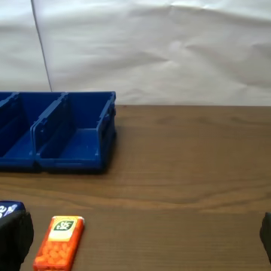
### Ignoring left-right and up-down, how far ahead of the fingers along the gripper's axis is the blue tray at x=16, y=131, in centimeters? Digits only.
33.5

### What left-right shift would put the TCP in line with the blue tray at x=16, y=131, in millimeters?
257 left

